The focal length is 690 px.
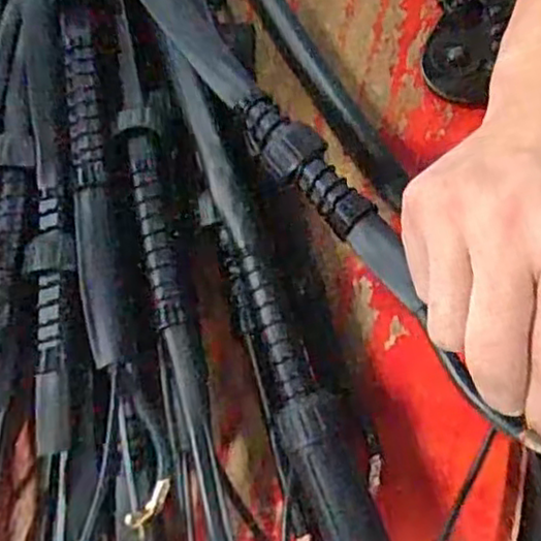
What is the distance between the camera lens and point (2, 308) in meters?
0.364

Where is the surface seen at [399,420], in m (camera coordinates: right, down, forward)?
(0.068, 0.075, 0.376)

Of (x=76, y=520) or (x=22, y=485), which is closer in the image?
(x=76, y=520)

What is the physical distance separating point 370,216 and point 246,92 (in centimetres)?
9.6

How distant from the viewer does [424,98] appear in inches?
15.91

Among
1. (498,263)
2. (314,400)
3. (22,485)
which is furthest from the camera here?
(22,485)

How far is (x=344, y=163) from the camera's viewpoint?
1.321ft

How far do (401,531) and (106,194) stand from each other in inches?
8.50

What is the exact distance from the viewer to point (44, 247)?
0.361 meters

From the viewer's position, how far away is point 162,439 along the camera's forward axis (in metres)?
0.357

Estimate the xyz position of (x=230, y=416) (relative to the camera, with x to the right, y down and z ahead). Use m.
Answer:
(-0.018, 0.071, 0.384)

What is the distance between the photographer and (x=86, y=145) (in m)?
0.367

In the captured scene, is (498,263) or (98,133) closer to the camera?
(498,263)

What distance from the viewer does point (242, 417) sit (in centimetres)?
38.4

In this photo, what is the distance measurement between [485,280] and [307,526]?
16.9cm

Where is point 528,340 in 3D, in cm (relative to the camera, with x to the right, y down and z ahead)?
(8.9, 2.4, 23.8)

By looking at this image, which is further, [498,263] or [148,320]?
[148,320]

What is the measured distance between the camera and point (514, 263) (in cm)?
23.3

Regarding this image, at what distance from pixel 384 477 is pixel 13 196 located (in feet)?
0.757

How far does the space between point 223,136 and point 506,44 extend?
15.0cm

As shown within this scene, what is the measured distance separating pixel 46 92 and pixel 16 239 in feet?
0.257

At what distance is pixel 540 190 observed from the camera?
0.773ft

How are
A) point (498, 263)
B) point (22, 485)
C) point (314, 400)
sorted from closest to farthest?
point (498, 263) < point (314, 400) < point (22, 485)
